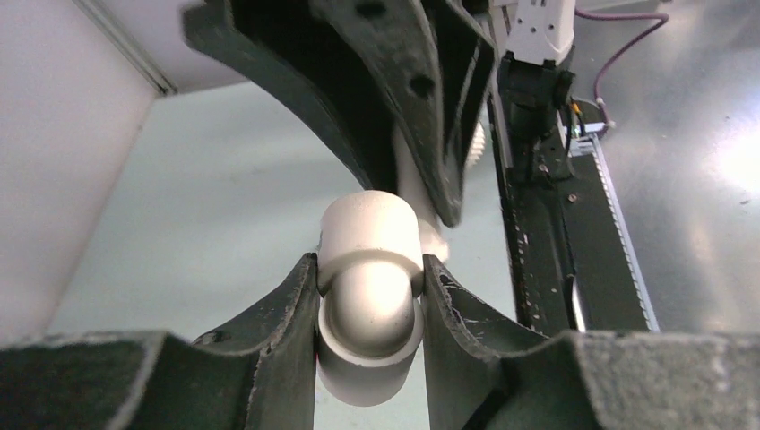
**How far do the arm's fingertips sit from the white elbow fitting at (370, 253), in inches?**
1.2in

